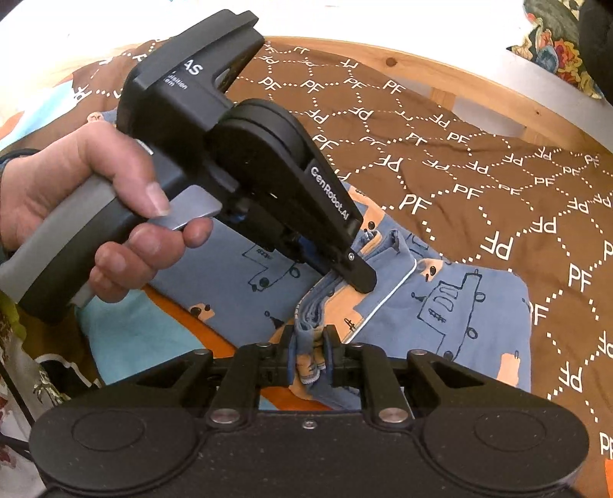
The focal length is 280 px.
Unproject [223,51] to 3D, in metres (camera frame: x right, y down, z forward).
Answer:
(-0.042, -0.104, 0.108)

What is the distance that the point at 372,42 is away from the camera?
0.443 meters

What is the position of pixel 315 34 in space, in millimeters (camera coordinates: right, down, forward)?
(12, -503, 479)

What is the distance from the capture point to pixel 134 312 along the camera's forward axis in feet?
0.533

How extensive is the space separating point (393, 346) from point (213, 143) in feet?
0.487

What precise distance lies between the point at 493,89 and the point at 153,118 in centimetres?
51.0

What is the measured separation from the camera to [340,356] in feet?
0.329

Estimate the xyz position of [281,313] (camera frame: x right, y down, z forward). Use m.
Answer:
(-0.018, 0.031, 0.182)

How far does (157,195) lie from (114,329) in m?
0.099

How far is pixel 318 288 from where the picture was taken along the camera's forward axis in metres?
0.177

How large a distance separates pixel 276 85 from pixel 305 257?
346 millimetres

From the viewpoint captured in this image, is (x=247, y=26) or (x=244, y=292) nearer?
(x=247, y=26)

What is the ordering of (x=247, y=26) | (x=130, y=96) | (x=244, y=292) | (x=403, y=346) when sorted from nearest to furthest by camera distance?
(x=130, y=96) < (x=247, y=26) < (x=403, y=346) < (x=244, y=292)

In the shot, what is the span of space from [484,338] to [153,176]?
0.723 feet

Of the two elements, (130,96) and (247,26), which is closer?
(130,96)

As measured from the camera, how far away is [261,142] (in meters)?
0.100

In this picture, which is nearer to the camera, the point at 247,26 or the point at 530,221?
the point at 247,26

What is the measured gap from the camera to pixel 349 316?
0.176 metres

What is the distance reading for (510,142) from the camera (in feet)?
1.103

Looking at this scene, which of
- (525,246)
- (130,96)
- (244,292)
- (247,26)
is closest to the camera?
(130,96)

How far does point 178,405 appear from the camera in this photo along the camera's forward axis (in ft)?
0.180

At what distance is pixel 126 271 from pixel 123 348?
0.064m

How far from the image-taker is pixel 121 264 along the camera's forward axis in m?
0.104
